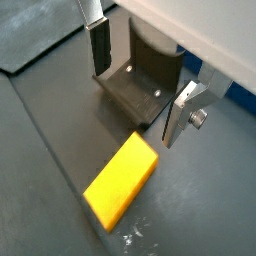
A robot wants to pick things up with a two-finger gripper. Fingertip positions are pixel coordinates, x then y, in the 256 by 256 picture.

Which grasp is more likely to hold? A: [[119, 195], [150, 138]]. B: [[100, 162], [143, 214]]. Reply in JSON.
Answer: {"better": "B", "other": "finger_hits_object"}

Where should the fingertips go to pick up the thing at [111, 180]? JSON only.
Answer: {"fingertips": [[107, 162], [141, 204]]}

